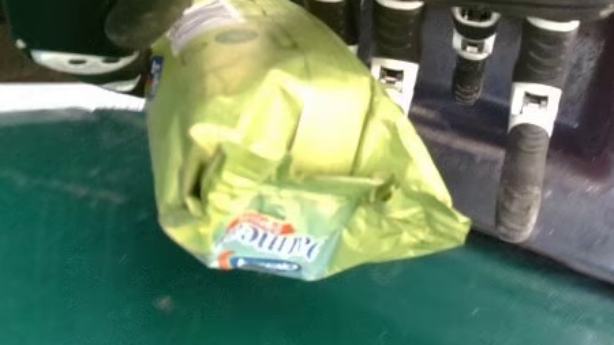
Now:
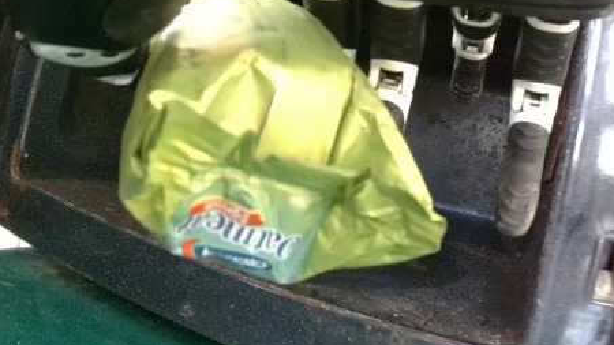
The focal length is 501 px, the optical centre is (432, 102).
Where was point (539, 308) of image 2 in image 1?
out of view
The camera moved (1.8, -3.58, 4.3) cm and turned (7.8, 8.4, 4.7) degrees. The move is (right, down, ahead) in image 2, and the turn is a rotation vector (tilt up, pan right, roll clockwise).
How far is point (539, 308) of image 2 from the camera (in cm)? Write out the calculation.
In image 1: out of view, so can't triangulate
Depth: about 18.1 cm
